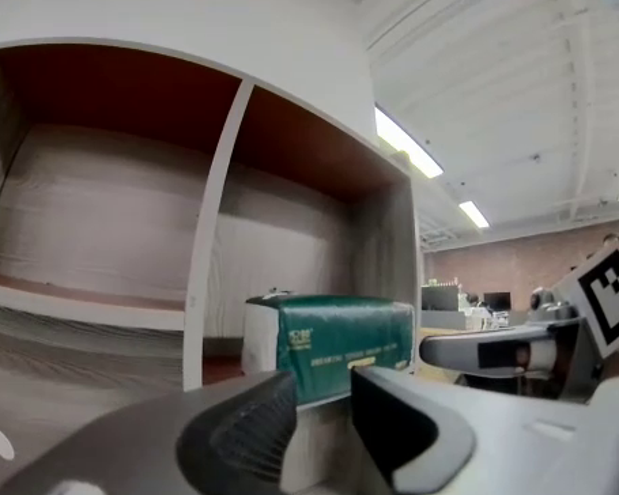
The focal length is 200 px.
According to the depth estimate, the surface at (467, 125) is 1699 millimetres from the camera.
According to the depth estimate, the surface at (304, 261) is 316 millimetres from the camera.
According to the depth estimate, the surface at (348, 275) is 359 millimetres from the camera.
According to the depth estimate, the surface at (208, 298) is 231 millimetres from the camera.
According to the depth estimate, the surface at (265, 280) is 277 millimetres from the camera.
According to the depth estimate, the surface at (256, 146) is 255 millimetres from the camera.
